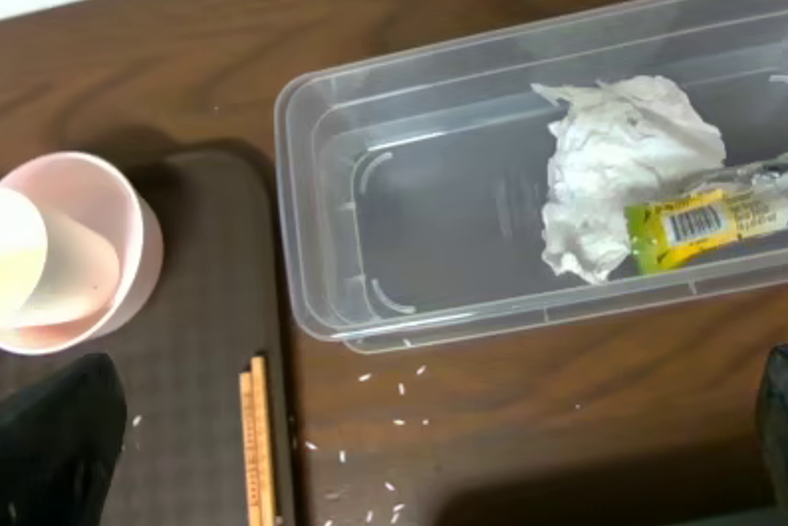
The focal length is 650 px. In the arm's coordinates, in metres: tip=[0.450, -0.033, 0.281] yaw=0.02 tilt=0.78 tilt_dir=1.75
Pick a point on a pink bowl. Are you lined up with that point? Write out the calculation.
Pink bowl: pixel (72, 183)
Where the gripper would land if it went straight down: (505, 400)
Gap right in the image ≈ -0.264 m
Gap up in the image ≈ 0.124 m
Image right, in the arm's axes = (cos(yaw), sin(yaw)) = (cos(0.02), sin(0.02)) = (1.000, 0.020)
Image up, in the arm's axes = (-sin(yaw), cos(yaw)) = (-0.020, 1.000)
Move = gap right * image right + gap up * image up = -0.264 * (1.000, 0.020) + 0.124 * (-0.020, 1.000) = (-0.266, 0.119) m
New position = tip + move = (0.450, -0.033) + (-0.266, 0.119) = (0.184, 0.086) m
Distance to move = sqrt((-0.266)^2 + 0.119^2) = 0.291 m
Lined up (within 0.02 m)? 0.291 >= 0.02, so no
